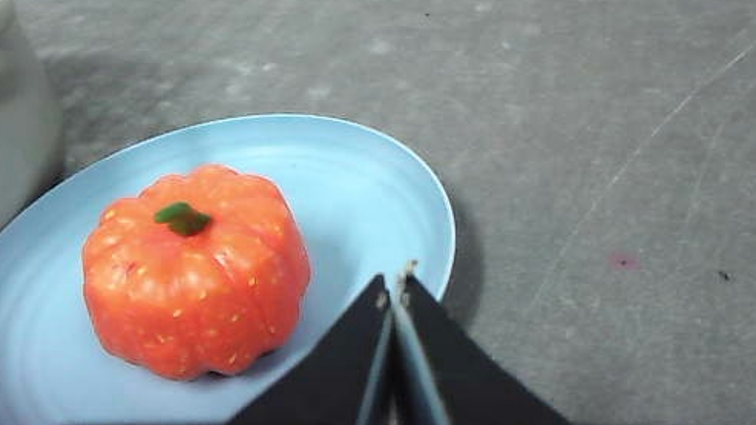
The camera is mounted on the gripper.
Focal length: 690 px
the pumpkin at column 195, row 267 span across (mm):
74
